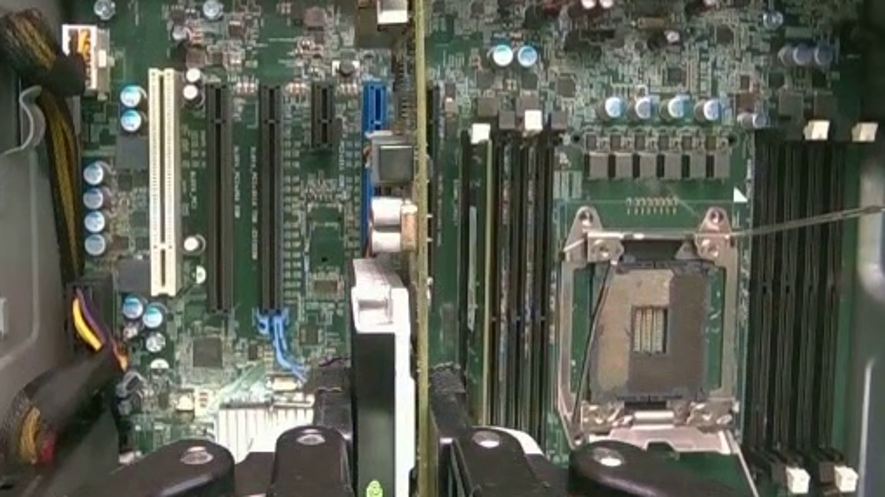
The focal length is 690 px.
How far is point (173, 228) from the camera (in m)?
0.259
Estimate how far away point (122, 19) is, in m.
0.268
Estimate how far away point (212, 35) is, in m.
0.270
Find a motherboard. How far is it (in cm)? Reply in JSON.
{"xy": [607, 125], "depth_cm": 28.0}
